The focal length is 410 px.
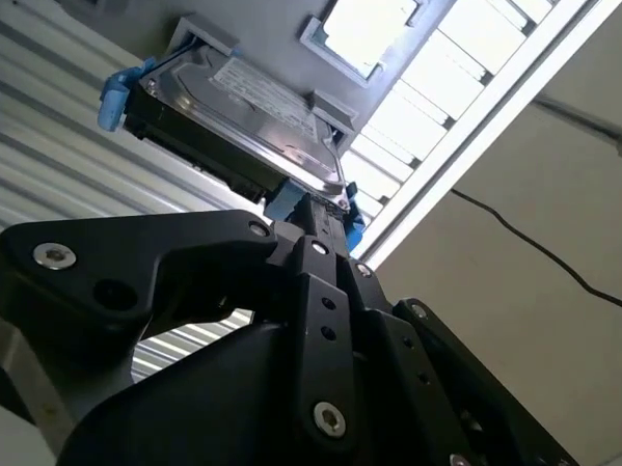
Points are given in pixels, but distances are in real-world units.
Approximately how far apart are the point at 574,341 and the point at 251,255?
4.104 ft

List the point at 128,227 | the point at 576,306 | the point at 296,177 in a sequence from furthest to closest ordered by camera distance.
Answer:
1. the point at 576,306
2. the point at 296,177
3. the point at 128,227

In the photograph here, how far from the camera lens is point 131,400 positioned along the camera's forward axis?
0.060 m

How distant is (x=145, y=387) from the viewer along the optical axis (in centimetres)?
6.4

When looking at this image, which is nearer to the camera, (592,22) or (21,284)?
(21,284)

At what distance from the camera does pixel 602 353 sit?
3.683 feet

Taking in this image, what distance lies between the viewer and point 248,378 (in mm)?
75

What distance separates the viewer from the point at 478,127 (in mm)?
320

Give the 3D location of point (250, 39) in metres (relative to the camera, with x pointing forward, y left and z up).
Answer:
(0.273, 0.040, 0.129)

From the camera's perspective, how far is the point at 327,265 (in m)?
0.116

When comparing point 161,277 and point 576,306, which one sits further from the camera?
point 576,306

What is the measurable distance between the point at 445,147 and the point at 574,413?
1.395 m

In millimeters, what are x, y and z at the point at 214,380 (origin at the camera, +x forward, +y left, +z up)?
(70, 17, -25)

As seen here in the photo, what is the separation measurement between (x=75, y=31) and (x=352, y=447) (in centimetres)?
31.8

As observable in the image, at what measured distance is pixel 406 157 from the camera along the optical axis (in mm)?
331

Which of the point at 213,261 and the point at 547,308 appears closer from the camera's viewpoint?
the point at 213,261

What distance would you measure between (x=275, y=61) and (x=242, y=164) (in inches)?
5.72

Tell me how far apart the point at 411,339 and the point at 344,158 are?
0.809ft

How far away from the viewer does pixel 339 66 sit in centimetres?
27.7

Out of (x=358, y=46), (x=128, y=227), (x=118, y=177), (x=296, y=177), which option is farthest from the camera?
(x=118, y=177)

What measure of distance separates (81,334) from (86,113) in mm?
291

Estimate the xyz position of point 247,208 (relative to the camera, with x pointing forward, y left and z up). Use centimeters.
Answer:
(35.0, 5.4, 2.1)

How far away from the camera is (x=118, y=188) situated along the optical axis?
33.6cm
